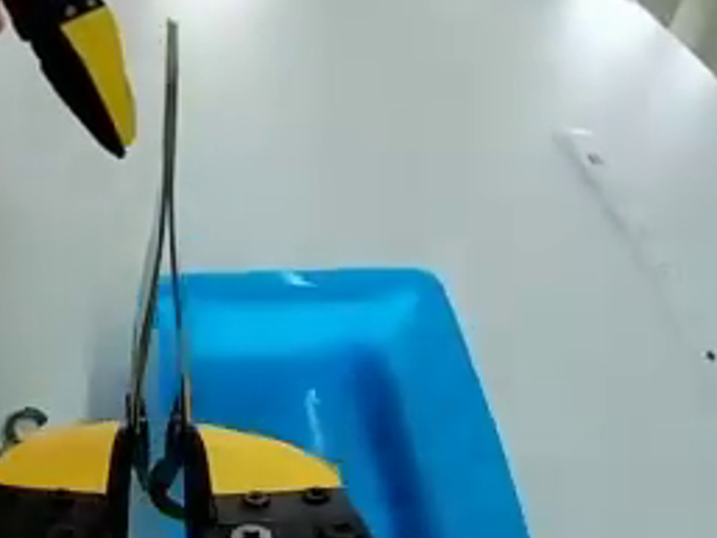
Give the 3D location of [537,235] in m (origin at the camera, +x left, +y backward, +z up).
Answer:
(-0.124, -0.395, 0.018)

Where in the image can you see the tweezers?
(163, 213)

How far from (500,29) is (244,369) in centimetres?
53.6

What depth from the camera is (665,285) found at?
0.414 metres

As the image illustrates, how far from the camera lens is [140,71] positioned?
0.369 meters

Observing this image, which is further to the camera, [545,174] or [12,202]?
[545,174]

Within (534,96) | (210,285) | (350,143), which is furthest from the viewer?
(534,96)

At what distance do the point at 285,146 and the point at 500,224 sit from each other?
0.501 feet

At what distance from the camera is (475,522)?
215mm

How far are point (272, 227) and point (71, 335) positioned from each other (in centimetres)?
12.5

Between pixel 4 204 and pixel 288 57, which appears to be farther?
pixel 288 57

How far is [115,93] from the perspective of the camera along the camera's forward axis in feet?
0.563

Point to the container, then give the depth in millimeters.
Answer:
[397, 402], 266 millimeters

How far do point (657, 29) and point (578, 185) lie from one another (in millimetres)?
705

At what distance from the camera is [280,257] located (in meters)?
0.307

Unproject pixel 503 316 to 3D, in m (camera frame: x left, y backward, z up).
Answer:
(-0.085, -0.336, -0.029)

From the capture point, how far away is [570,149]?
1.616 ft

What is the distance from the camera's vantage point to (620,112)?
59.1cm

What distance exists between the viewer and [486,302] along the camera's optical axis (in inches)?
13.32
